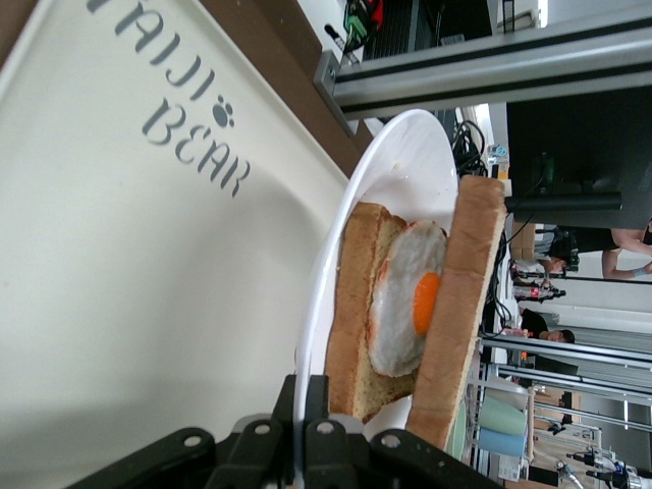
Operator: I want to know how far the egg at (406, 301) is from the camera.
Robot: 0.179 meters.
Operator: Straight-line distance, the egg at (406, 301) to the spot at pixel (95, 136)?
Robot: 0.162 meters.
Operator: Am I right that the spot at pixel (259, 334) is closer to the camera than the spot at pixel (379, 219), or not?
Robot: Nope.
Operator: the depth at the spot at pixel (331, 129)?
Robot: 0.378 meters.
